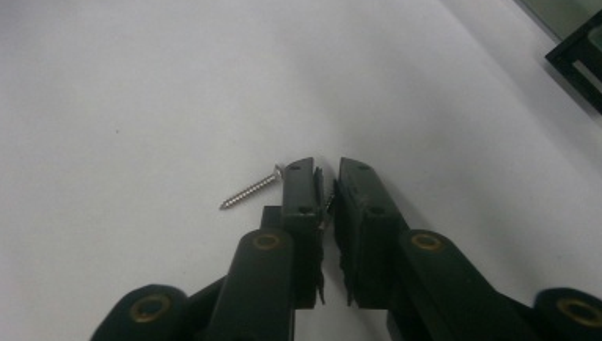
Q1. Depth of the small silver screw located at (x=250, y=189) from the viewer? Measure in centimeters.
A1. Close to 11.5 cm.

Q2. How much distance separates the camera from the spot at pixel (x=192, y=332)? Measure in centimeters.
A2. Around 5.6 cm.

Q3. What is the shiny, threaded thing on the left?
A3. A metal screw

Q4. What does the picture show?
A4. A black two-fingered gripper over a white surface, with a silver screw by its left finger, another threaded metal piece between the fingers, and part of a dark-framed object in the top right corner.

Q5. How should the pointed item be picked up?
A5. Grip it lightly across its shaft and keep clear of the sharp tip.

